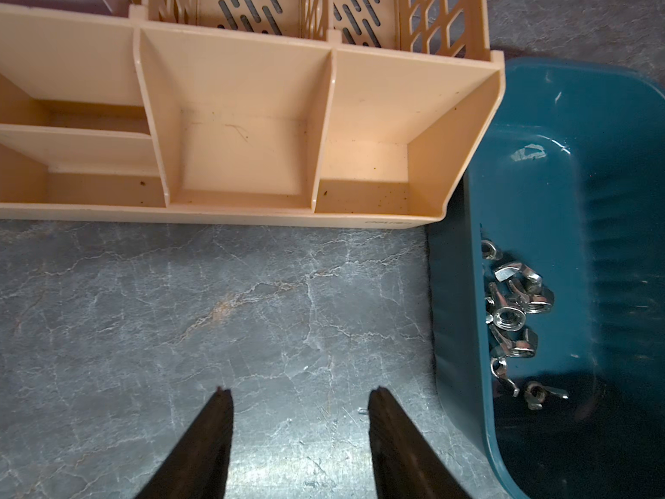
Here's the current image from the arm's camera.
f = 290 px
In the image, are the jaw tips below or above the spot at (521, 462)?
above
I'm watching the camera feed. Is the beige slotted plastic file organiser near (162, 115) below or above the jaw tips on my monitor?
above
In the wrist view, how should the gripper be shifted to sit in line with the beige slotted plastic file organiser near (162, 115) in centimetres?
left by 6.8 cm, then up by 7.5 cm
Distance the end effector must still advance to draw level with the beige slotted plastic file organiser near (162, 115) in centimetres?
9.1 cm
